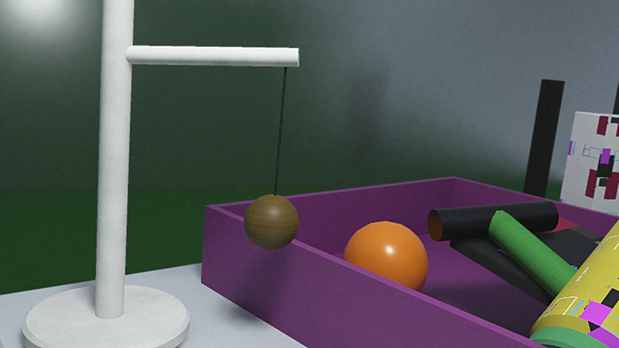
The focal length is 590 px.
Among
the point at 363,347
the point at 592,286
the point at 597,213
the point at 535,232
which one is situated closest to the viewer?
the point at 592,286

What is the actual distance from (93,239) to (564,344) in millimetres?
2604

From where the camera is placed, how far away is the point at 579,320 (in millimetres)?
319

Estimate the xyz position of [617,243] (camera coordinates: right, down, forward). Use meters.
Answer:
(0.190, 0.043, 0.366)

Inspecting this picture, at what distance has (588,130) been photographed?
721 mm

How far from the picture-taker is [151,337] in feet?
1.363

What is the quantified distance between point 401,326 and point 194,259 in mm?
2232

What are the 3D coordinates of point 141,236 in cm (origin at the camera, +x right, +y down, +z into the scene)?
(-78.6, 29.2, 276.9)

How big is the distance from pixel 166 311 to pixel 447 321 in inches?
8.61

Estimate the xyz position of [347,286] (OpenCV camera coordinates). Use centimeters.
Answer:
(2.7, 7.9, 41.5)

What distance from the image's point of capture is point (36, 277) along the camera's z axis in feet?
7.186

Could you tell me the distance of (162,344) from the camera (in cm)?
41.3

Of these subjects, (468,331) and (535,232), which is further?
(535,232)

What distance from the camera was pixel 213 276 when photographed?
1.768ft

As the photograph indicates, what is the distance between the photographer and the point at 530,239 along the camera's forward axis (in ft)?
1.484

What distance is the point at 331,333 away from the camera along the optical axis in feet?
1.410

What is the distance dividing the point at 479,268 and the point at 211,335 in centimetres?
33.8

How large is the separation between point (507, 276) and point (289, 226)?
0.586ft

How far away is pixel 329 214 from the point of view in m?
0.646

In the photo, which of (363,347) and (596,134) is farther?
(596,134)

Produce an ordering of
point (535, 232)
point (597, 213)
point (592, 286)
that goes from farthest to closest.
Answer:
1. point (597, 213)
2. point (535, 232)
3. point (592, 286)

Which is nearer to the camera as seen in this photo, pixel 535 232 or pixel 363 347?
pixel 363 347

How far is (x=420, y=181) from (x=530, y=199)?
0.135m
